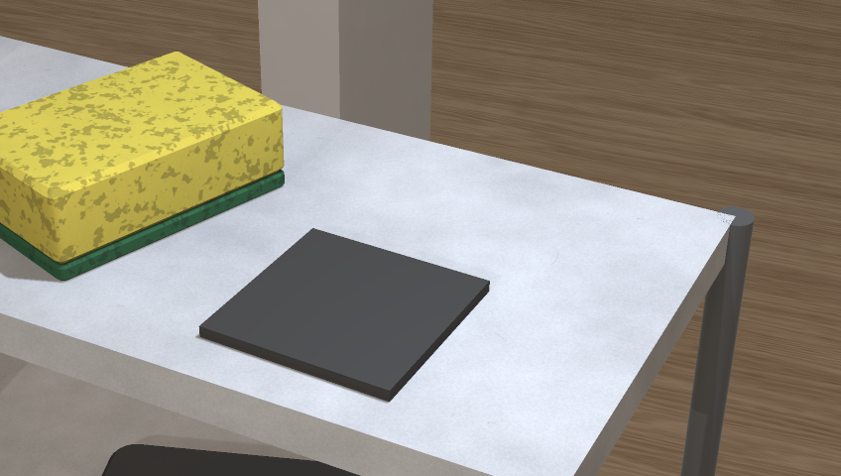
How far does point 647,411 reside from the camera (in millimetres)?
2156

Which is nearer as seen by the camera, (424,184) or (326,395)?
(326,395)

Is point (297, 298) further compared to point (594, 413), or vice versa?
point (297, 298)

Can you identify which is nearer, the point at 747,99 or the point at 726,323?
the point at 726,323

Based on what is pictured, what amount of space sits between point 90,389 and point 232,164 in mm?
192

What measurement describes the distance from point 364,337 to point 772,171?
7.877 ft

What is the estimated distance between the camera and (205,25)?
10.757 feet

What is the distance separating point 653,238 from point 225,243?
0.478 feet

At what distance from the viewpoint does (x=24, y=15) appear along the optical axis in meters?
3.308

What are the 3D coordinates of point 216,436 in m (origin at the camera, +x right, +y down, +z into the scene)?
(-0.087, 0.084, 0.644)

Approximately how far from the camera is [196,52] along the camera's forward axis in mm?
3161

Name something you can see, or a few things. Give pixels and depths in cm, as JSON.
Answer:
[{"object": "tile", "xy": [347, 312], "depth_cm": 47.1}]

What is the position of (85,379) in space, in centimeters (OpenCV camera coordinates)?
(-10.4, 4.4, 47.2)

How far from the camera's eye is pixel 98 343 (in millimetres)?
462

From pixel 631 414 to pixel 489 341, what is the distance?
48 mm

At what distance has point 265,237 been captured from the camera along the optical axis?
516 mm

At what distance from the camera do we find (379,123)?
6.994 ft

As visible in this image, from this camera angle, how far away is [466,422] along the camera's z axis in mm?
432
